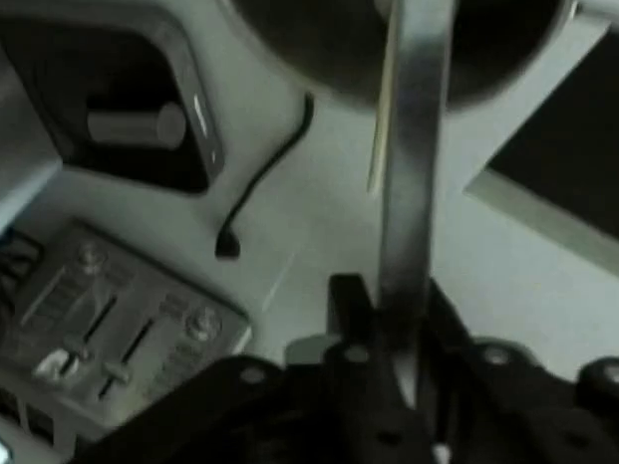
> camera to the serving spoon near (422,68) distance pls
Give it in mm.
132 millimeters
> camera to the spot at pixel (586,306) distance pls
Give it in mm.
649 millimeters
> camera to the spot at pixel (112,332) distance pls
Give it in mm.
768 millimeters
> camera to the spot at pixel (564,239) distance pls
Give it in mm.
613 millimeters
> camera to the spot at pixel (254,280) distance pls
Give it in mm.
754 millimeters
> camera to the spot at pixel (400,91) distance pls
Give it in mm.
133 millimeters
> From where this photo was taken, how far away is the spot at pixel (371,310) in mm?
146 millimeters
